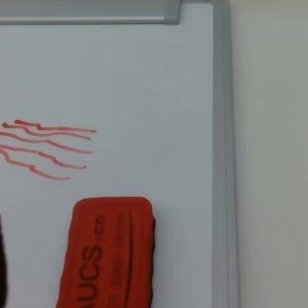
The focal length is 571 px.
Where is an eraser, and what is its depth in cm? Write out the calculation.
Location: (104, 256)
Opposite edges: (66, 254), (152, 254)
Span in pixels = 152 - 66 = 86 px
Physical span: about 5.5 cm
Distance from the camera = focal length * physical span / span in pixels = 571 * 5.5 / 86 = 36.5 cm
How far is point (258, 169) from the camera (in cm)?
45.1
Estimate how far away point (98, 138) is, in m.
0.47
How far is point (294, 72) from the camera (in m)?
0.53
